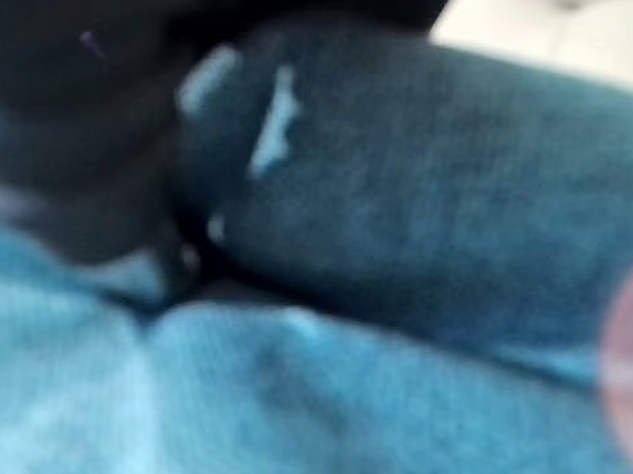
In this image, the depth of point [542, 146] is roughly 7.1 cm.
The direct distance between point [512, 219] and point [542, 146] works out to 1.2 cm.
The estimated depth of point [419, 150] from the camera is 8.2 cm.
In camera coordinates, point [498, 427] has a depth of 6.7 cm.
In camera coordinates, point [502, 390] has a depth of 7.0 cm.
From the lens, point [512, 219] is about 7.4 cm away.
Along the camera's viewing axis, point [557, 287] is 7.4 cm out.
